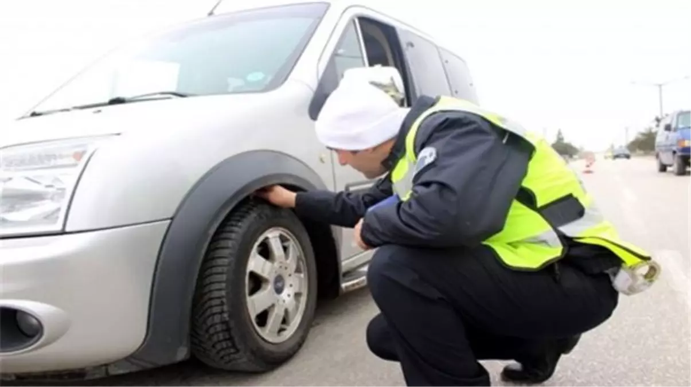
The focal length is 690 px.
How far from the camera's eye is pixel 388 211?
1979mm

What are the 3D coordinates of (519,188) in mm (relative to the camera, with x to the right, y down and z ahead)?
(488, -14, 1940)

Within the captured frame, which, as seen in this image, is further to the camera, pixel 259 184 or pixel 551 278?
pixel 259 184

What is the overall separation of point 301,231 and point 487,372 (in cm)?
102

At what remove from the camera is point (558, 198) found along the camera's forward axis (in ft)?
6.61

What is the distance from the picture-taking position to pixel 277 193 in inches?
106

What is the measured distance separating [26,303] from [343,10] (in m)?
2.21

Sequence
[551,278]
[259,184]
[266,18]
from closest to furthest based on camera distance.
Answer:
[551,278] < [259,184] < [266,18]

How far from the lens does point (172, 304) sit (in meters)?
2.29

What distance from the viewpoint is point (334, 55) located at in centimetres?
332

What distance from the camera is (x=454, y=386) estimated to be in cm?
202

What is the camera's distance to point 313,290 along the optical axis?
9.50 feet

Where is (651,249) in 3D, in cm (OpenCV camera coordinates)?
(236, 43, 534)

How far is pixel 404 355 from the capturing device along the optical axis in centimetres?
213

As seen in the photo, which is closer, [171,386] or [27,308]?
[27,308]

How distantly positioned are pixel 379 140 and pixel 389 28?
2177 mm

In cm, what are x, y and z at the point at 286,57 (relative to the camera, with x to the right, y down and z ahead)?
(-27, -63, 318)

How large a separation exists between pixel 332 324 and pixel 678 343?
5.16 feet

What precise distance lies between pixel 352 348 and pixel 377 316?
63cm

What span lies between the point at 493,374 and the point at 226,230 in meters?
1.18

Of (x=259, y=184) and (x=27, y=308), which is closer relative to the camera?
(x=27, y=308)

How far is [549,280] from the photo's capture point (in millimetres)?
1994

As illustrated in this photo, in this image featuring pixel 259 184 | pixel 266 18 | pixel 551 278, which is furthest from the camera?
pixel 266 18
